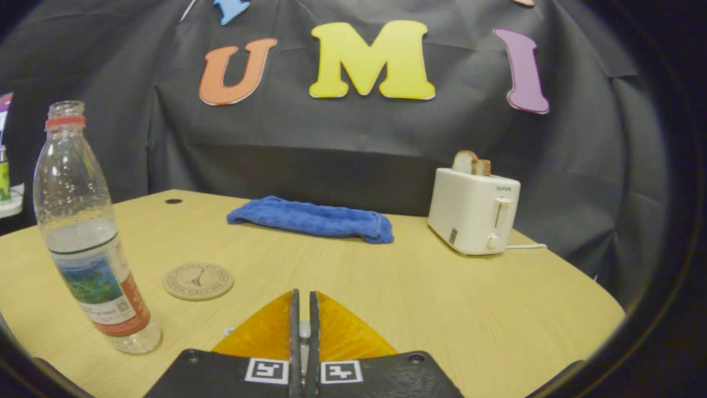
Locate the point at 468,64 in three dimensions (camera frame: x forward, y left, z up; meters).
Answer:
(0.502, -0.338, 0.404)

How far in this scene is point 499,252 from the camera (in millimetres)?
398

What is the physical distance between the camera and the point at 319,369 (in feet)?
0.213

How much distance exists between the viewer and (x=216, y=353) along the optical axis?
0.200ft

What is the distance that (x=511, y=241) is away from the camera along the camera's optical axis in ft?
1.556

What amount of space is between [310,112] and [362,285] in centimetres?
54.7

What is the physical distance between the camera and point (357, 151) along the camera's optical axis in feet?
2.045

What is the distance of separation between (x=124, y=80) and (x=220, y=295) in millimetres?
1160

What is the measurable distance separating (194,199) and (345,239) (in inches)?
21.25

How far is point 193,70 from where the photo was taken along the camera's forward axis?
688mm

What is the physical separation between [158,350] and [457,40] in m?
0.899

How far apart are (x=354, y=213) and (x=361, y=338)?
1.484ft

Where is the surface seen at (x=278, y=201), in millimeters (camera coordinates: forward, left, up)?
(580, 188, -9)

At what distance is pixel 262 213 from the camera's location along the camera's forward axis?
494 mm

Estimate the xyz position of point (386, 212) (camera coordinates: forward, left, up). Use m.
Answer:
(0.654, -0.092, -0.042)

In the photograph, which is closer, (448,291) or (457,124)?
(448,291)

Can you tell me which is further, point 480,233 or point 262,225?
point 262,225

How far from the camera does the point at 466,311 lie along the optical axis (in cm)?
23.7

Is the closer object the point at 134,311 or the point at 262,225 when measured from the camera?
the point at 134,311

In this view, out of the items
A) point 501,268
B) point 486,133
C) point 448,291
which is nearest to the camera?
point 448,291

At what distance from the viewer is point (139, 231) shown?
0.332m

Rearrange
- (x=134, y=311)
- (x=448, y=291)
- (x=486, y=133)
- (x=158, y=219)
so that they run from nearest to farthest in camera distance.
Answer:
1. (x=134, y=311)
2. (x=448, y=291)
3. (x=158, y=219)
4. (x=486, y=133)

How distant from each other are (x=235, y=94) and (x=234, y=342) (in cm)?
84.2
